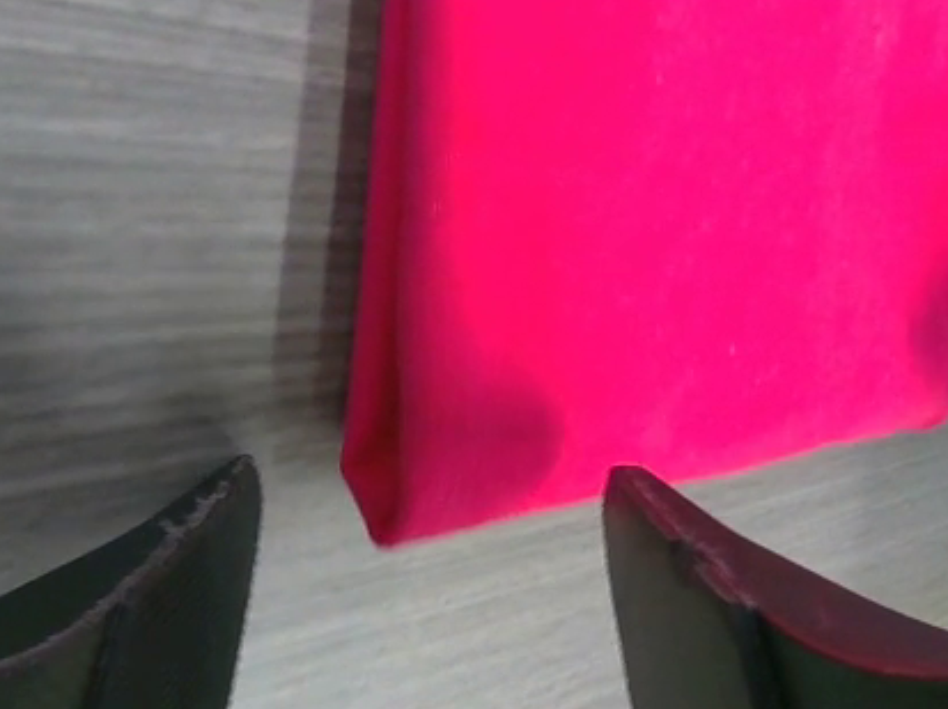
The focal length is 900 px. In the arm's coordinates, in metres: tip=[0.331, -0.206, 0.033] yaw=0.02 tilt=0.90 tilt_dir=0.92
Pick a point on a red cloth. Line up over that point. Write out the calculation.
Red cloth: pixel (712, 83)
Spot straight below the gripper: (436, 484)
Offset right in the picture ≈ 0.069 m
Offset up in the picture ≈ 0.069 m
Picture right, in the arm's axes = (cos(yaw), sin(yaw)) = (cos(0.02), sin(0.02)) = (1.000, 0.020)
Picture up, in the arm's axes = (-sin(yaw), cos(yaw)) = (-0.020, 1.000)
Move = offset right × picture right + offset up × picture up = 0.069 × (1.000, 0.020) + 0.069 × (-0.020, 1.000) = (0.068, 0.070) m
Target = tip + move = (0.331, -0.206) + (0.068, 0.070) = (0.399, -0.136) m
Length of the move = √(0.068² + 0.070²) = 0.098 m
Lined up before moving (within 0.02 m)? 0.098 ≥ 0.02, so no
